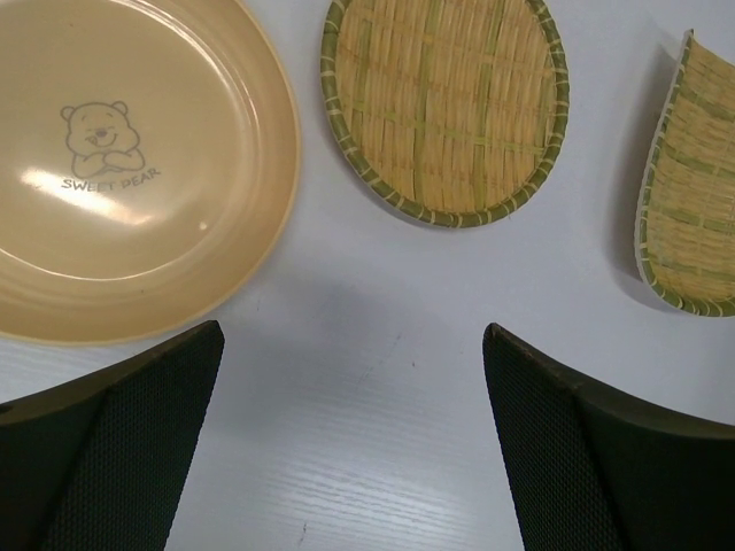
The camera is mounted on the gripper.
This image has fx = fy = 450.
Input: Which is nearer to the camera, would you say: the surface at (147,195) or the surface at (448,150)?
Output: That would be the surface at (147,195).
Input: At what distance from the camera does the surface at (446,303) appear?
Output: 30.9 cm.
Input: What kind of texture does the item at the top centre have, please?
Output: Woven strips, like bamboo
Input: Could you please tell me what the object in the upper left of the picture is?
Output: A tan plate
Input: What is the distance between the round woven plate at (446,103) and the surface at (147,195), measured point to point?
Output: Around 19.0 cm.
Input: How far away does the round woven plate at (446,103) sit from the point where this was shot?
Output: Somewhere near 29.3 cm.
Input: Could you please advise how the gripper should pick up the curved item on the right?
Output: Pinch its raised edge gently
